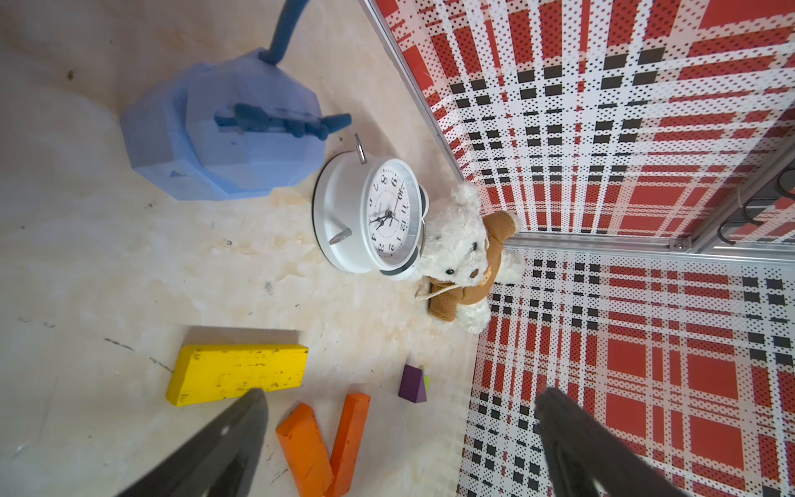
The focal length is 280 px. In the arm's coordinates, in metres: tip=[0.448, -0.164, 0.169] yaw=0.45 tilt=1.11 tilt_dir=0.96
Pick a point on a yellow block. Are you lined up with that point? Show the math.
Yellow block: pixel (216, 371)
Where the gripper would land if it went straight down: (186, 333)
Error right in the picture: about 0.011 m
Error up in the picture: about -0.023 m
Picture right, in the arm's axes = (cos(yaw), sin(yaw)) = (cos(0.45), sin(0.45)) = (0.900, 0.435)
Picture up, in the arm's axes = (-sin(yaw), cos(yaw)) = (-0.435, 0.900)
Move = error right * picture right + error up * picture up = 0.011 * (0.900, 0.435) + (-0.023) * (-0.435, 0.900) = (0.020, -0.016) m
New position = tip + move = (0.448, -0.164) + (0.020, -0.016) = (0.468, -0.180) m
Distance to move = sqrt(0.020^2 + (-0.016)^2) = 0.026 m
Lined up (within 0.02 m)? 0.026 >= 0.02, so no
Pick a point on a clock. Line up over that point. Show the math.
Clock: pixel (371, 199)
Where the gripper would land if it went straight down: (186, 333)
Error right in the picture: about 0.122 m
Error up in the picture: about 0.087 m
Picture right, in the arm's axes = (cos(yaw), sin(yaw)) = (cos(0.45), sin(0.45)) = (0.900, 0.435)
Picture up, in the arm's axes = (-sin(yaw), cos(yaw)) = (-0.435, 0.900)
Move = error right * picture right + error up * picture up = 0.122 * (0.900, 0.435) + 0.087 * (-0.435, 0.900) = (0.072, 0.131) m
New position = tip + move = (0.448, -0.164) + (0.072, 0.131) = (0.520, -0.033) m
Distance to move = sqrt(0.072^2 + 0.131^2) = 0.149 m
Lined up before moving (within 0.02 m)? 0.149 >= 0.02, so no
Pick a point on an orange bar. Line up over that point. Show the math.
Orange bar: pixel (302, 444)
Where the gripper would land if it went straight down: (186, 333)
Error right in the picture: about 0.082 m
Error up in the picture: about -0.109 m
Picture right, in the arm's axes = (cos(yaw), sin(yaw)) = (cos(0.45), sin(0.45)) = (0.900, 0.435)
Picture up, in the arm's axes = (-sin(yaw), cos(yaw)) = (-0.435, 0.900)
Move = error right * picture right + error up * picture up = 0.082 * (0.900, 0.435) + (-0.109) * (-0.435, 0.900) = (0.121, -0.062) m
New position = tip + move = (0.448, -0.164) + (0.121, -0.062) = (0.569, -0.226) m
Distance to move = sqrt(0.121^2 + (-0.062)^2) = 0.136 m
Lined up before moving (within 0.02 m)? 0.136 >= 0.02, so no
